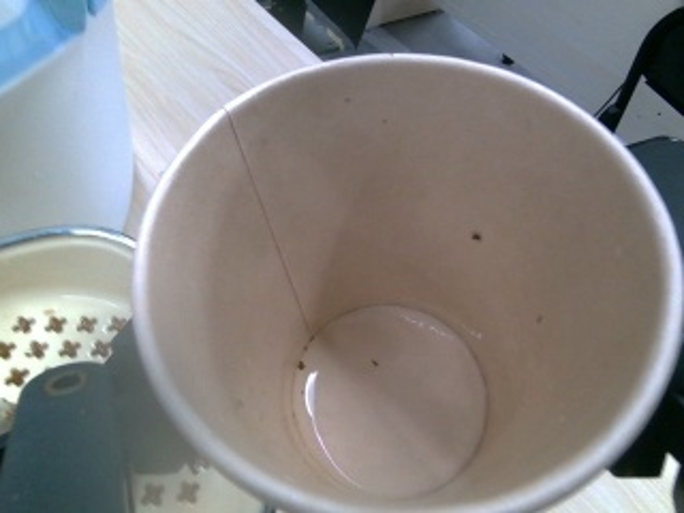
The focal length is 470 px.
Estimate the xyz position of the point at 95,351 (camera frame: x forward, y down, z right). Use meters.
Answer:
(0.174, 0.036, -0.094)

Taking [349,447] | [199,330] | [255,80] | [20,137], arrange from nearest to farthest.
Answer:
[199,330]
[349,447]
[20,137]
[255,80]

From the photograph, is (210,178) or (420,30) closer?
(210,178)

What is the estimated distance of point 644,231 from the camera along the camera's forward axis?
0.241ft

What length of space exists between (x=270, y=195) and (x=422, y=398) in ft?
0.309

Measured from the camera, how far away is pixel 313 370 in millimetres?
170

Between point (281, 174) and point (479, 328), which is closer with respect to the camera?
point (281, 174)

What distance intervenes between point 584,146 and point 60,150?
0.227 m

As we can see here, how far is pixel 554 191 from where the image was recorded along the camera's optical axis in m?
0.092

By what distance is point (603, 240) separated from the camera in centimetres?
8.3

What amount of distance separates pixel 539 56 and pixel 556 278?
5.372 ft

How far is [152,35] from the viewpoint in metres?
0.468

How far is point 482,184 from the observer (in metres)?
0.111

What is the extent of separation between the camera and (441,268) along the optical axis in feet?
0.508

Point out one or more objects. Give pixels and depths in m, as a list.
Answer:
- cup (407, 266): 0.163 m

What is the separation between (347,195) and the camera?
0.429ft

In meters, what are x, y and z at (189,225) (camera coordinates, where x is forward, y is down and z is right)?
(0.086, -0.006, -0.028)

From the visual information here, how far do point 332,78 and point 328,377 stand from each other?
11.0cm
